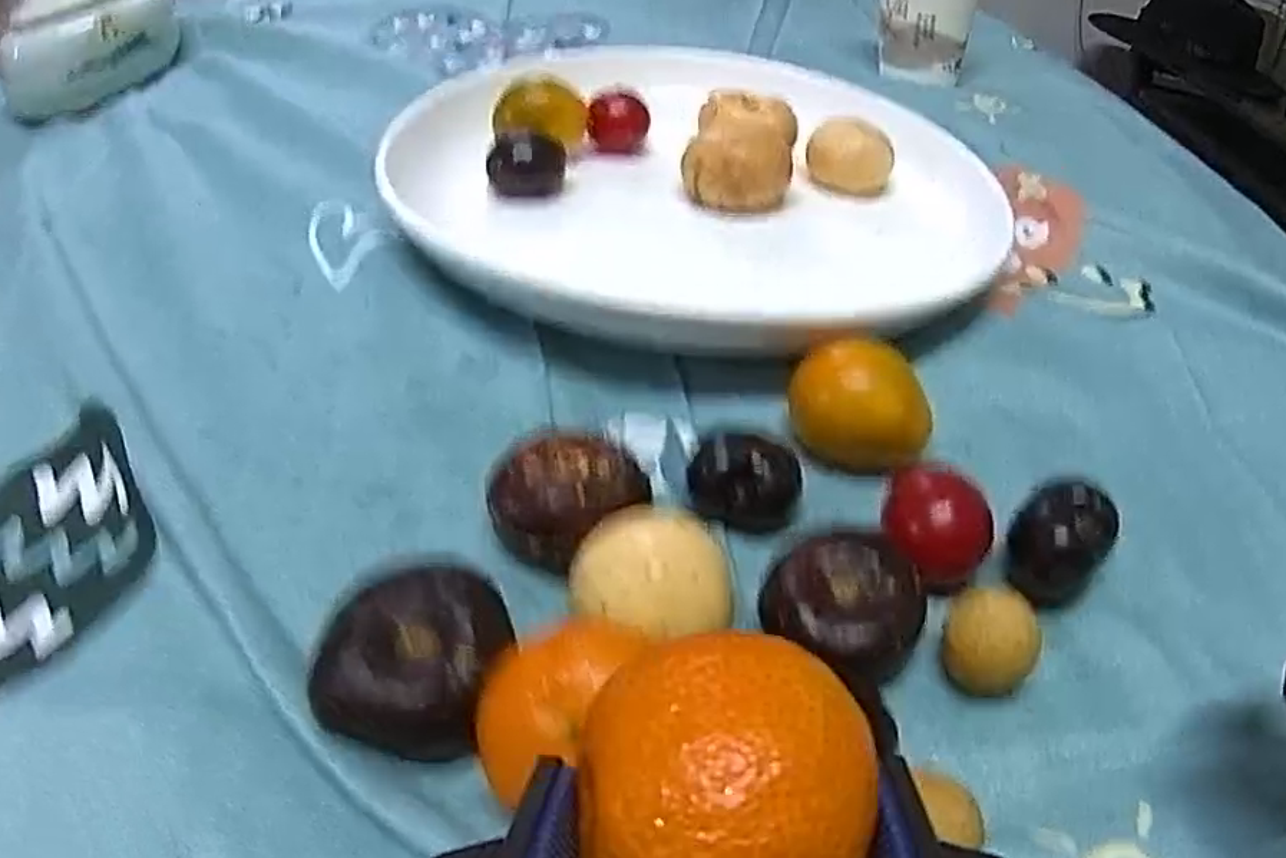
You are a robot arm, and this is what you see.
What width must the gripper clear to close on the red tomato near (935, 512)? 32 millimetres
Depth reading at the white plate near (625, 260)? 310 millimetres
the depth at the red tomato near (935, 512)? 219 millimetres
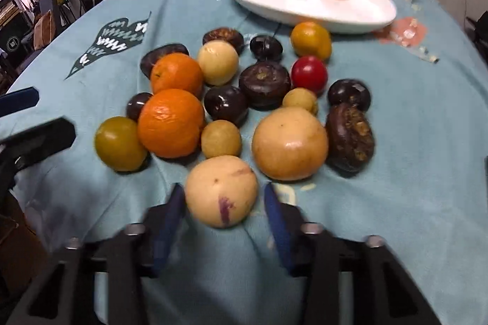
What width must the gripper clear to close on the pale yellow fruit near (222, 186)? 38 millimetres
Depth reading at the orange citrus fruit near (310, 39)? 169 millimetres
the depth at the red fruit near (310, 74)? 151 millimetres
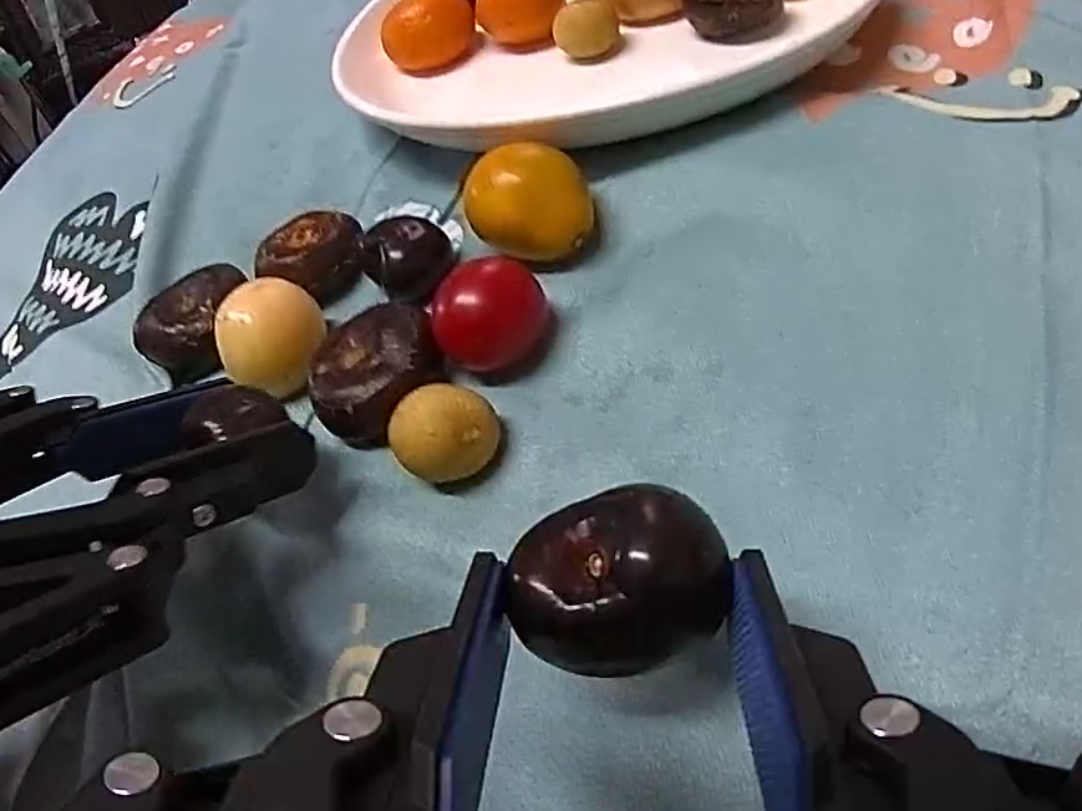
What width must the gripper clear to close on the glossy red tomato near (492, 312)? 32 millimetres
Depth reading at the glossy red tomato near (492, 312)? 201 millimetres
the depth at the white oval plate near (506, 82)? 308 millimetres
